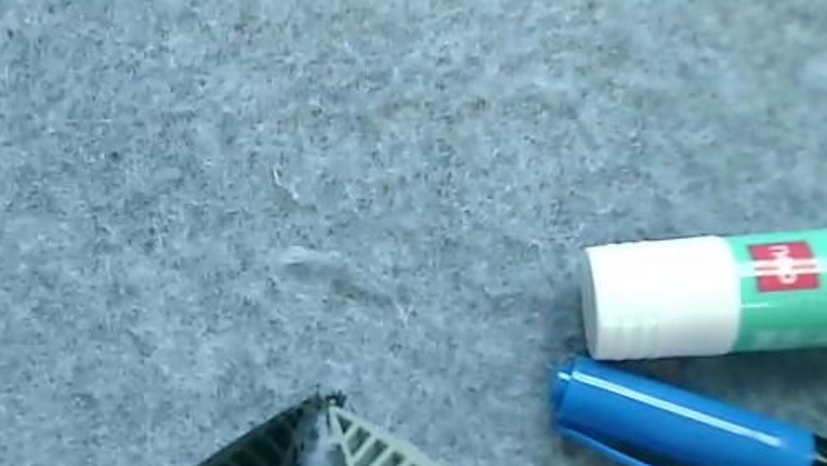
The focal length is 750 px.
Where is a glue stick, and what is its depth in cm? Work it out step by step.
Pixel: (701, 296)
Edges: (725, 238), (733, 350)
Size in pixels = sqrt((733 - 725)^2 + (350 - 238)^2) = 112 px
Physical size: about 1.8 cm
Depth = focal length * physical size / size in pixels = 750 * 1.8 / 112 = 12.1 cm
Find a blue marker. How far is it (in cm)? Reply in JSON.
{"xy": [725, 453], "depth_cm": 12.2}
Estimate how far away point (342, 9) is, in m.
0.161
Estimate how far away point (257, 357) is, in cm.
15.1
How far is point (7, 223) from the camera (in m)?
0.169
